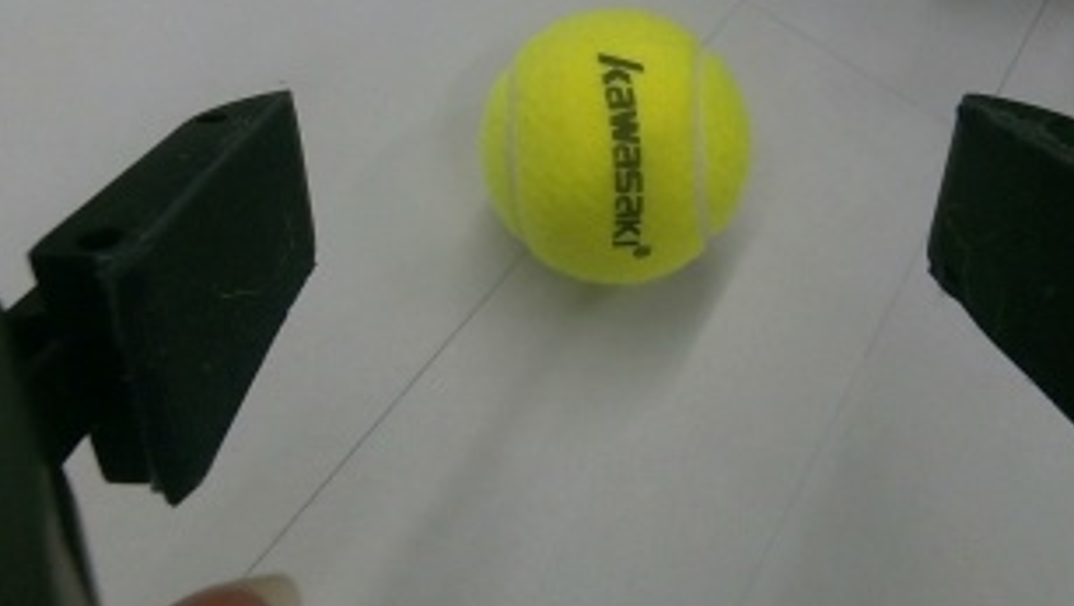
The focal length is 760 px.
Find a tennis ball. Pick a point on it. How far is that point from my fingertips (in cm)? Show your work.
Where the fingertips would meet: at (607, 167), depth ≈ 10.8 cm
Tennis ball: at (613, 120), depth ≈ 16.0 cm
Forward = object depth - fingertip depth = 16.0 - 10.8 = 5.2 cm
Right of the fingertips ≈ 0.4 cm
Down from the fingertips ≈ -1.2 cm
Straight-line distance = √(forward² + right² + down²) = √(5.2² + 0.4² + (-1.2)²) = 5.4 cm
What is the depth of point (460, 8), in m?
0.251
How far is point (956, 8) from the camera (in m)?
0.292
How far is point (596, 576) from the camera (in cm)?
17.0
